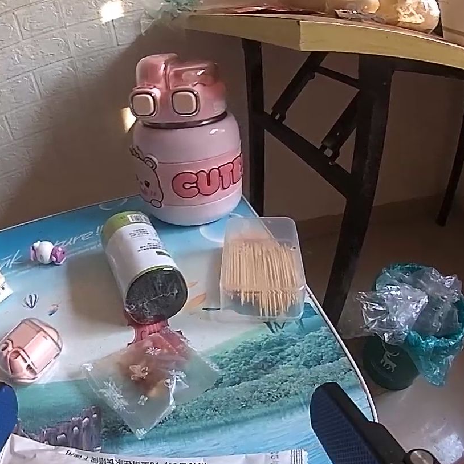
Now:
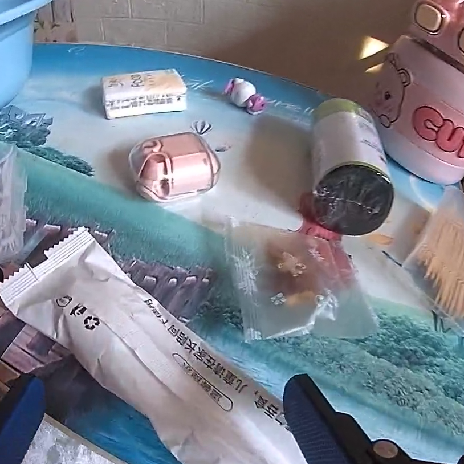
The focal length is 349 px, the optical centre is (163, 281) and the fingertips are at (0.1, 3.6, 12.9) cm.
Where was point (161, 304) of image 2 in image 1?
[77, 448]
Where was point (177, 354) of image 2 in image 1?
out of view
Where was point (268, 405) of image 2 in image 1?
out of view
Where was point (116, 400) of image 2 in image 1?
out of view
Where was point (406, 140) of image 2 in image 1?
[178, 207]
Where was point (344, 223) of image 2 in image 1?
[162, 311]
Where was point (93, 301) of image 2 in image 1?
out of view
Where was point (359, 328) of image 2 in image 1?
[208, 379]
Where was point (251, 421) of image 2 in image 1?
out of view
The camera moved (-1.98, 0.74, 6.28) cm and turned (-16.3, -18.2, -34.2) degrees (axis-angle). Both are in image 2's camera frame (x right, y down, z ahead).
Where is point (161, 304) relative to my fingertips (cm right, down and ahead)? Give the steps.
In image 1: (77, 448)
Lens distortion: too large to triangulate
Depth: about 15.5 cm
Right of the camera = (x - centre x) * depth / focal length = (161 - 163) * 15.5 / 349 = -0.1 cm
Down from the camera = (y - centre y) * depth / focal length = (304 - 281) * 15.5 / 349 = 1.0 cm
Offset = (right, down, depth) - fingertips = (-0.1, 1.0, 15.5) - (0.1, 3.6, 12.9) = (-0.2, -2.6, 2.6) cm
Between the fingers? no
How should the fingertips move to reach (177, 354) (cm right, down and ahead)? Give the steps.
In image 1: out of view, so can't triangulate
Depth: about 13.2 cm
Right of the camera = (x - centre x) * depth / focal length = (177 - 163) * 13.2 / 349 = 0.5 cm
Down from the camera = (y - centre y) * depth / focal length = (354 - 281) * 13.2 / 349 = 2.8 cm
Offset = (right, down, depth) - fingertips = (0.5, 2.8, 13.2) - (0.1, 3.6, 12.9) = (0.4, -0.8, 0.3) cm
Between the fingers? yes
